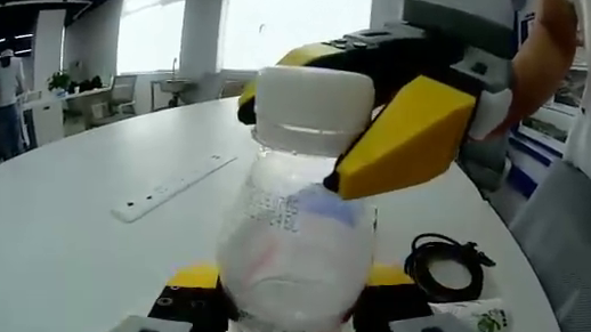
1. Depth to the white cap at pixel (313, 110), please.
That's 56 mm.
2. The white cap at pixel (313, 110) width?
Roughly 30 mm.
3. Calculate the distance from the white cap at pixel (313, 110) to the white power strip at pixel (136, 208).
That's roughly 334 mm.
4. Please report the distance between the lens and the white power strip.
About 287 mm from the camera.
